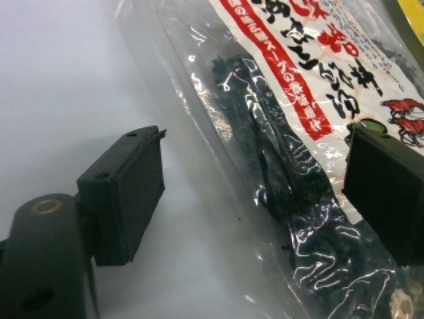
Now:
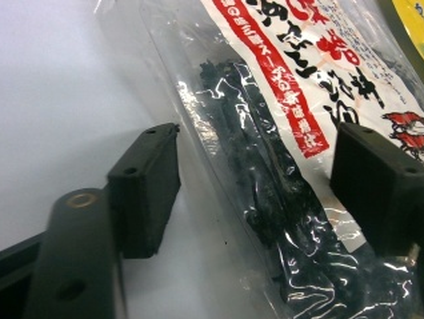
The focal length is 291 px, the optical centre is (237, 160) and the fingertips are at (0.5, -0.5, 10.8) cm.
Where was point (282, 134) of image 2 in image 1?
[289, 120]
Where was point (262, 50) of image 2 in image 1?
[267, 45]
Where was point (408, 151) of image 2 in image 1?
[406, 135]
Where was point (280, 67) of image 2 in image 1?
[285, 61]
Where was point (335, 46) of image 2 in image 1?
[335, 39]
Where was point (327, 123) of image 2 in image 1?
[330, 110]
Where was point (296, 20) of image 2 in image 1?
[298, 16]
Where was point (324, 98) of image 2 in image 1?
[326, 87]
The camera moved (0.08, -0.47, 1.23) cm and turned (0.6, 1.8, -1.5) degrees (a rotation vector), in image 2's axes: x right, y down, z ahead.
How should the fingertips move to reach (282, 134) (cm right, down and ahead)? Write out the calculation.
In image 1: (289, 120)
Lens distortion: small
With the camera's turn undone = (289, 120) rotated by (-0.6, -1.8, 1.5) degrees = (281, 125)
Shift in y = 125 - 134 = -9 px, too small to triangulate
Depth ≈ 10.3 cm
Right of the camera = (x - centre x) · depth / focal length = (282 - 237) · 10.3 / 291 = 1.6 cm
Down from the camera = (y - centre y) · depth / focal length = (134 - 160) · 10.3 / 291 = -0.9 cm
Offset = (right, down, depth) - fingertips = (1.6, -0.9, 10.3) - (0.5, -0.5, 10.8) = (1.1, -0.4, -0.5) cm
Between the fingers? yes
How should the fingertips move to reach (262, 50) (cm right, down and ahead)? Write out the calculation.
In image 1: (267, 45)
Lens distortion: small
With the camera's turn undone = (267, 45) rotated by (-0.6, -1.8, 1.5) degrees = (261, 50)
Shift in x = 261 - 262 = -1 px, too small to triangulate
Depth ≈ 11.5 cm
Right of the camera = (x - centre x) · depth / focal length = (262 - 237) · 11.5 / 291 = 1.0 cm
Down from the camera = (y - centre y) · depth / focal length = (50 - 160) · 11.5 / 291 = -4.3 cm
Offset = (right, down, depth) - fingertips = (1.0, -4.3, 11.5) - (0.5, -0.5, 10.8) = (0.5, -3.8, 0.7) cm
Between the fingers? no
